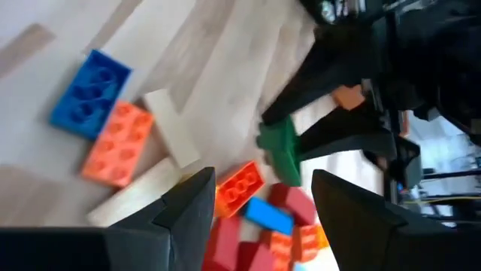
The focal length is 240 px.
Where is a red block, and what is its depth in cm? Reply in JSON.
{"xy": [288, 198], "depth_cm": 28.9}
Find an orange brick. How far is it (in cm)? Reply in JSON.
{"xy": [109, 166], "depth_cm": 17.8}
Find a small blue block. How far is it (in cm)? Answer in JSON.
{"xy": [263, 214], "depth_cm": 27.6}
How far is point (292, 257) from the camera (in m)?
0.31
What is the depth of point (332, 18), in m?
0.51
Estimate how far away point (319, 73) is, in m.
0.15
